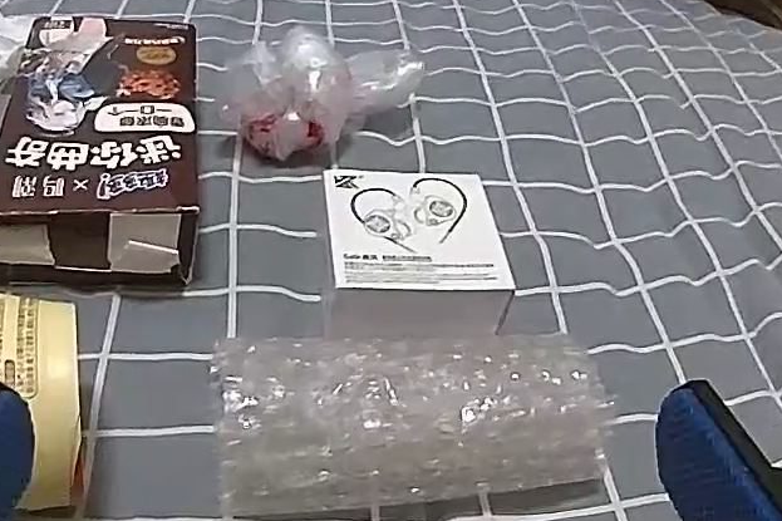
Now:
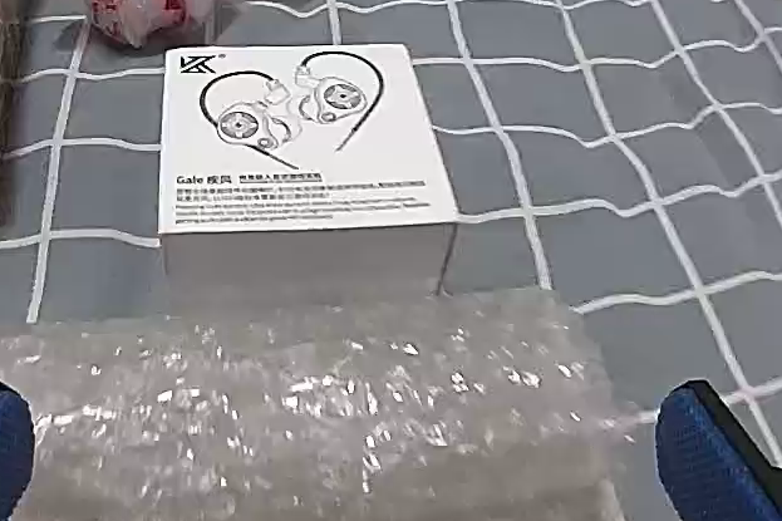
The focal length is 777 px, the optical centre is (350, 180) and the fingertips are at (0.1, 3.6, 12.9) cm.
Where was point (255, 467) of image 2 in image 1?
[400, 420]
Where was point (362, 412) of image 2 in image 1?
[461, 391]
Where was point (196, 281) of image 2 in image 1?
[351, 319]
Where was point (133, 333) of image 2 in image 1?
[320, 345]
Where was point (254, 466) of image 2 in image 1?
[399, 419]
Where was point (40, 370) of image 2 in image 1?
[261, 367]
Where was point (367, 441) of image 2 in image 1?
[464, 406]
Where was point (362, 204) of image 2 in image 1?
[457, 276]
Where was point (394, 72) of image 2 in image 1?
[473, 193]
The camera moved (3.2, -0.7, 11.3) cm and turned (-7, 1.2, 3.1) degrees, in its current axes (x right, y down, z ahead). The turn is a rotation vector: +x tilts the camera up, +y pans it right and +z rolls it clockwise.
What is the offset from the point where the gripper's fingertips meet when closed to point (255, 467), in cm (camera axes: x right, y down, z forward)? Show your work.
In image 1: (400, 420)
Lens distortion: noticeable, but triangulation still works here
With the camera's turn undone = (400, 420) rotated by (7, -1.2, -3.1) degrees = (392, 317)
Parallax in y = 317 - 467 = -150 px
Pixels from centre = 317 - 180 = 137 px
Depth = (focal length · move down - pixels from centre · move ahead) / parallax = (777 · (-0.7) - 137 · 11.3) / (-150) = (-543.9 - 1548.1) / (-150) = -2092 / (-150) = 13.9 cm
Right of the camera ≈ -1.8 cm
Down from the camera ≈ 5.4 cm
Offset = (right, down, depth) - fingertips = (-1.8, 5.4, 13.9) - (0.1, 3.6, 12.9) = (-1.9, 1.8, 1.0) cm
Between the fingers? no
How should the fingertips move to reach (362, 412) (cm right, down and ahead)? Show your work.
In image 1: (461, 391)
Lens distortion: small
With the camera's turn undone = (461, 391) rotated by (7, -1.2, -3.1) degrees = (450, 286)
Parallax in y = 286 - 412 = -126 px
Pixels from centre = 286 - 180 = 106 px
Depth = (focal length · move down - pixels from centre · move ahead) / parallax = (777 · (-0.7) - 106 · 11.3) / (-126) = (-543.9 - 1197.8) / (-126) = -1741.7 / (-126) = 13.8 cm
Right of the camera = (x - centre x) · depth / focal length = (362 - 350) · 13.8 / 777 = 0.2 cm
Down from the camera = (y - centre y) · depth / focal length = (412 - 180) · 13.8 / 777 = 4.1 cm
Offset = (right, down, depth) - fingertips = (0.2, 4.1, 13.8) - (0.1, 3.6, 12.9) = (0.1, 0.5, 0.9) cm
Between the fingers? maybe
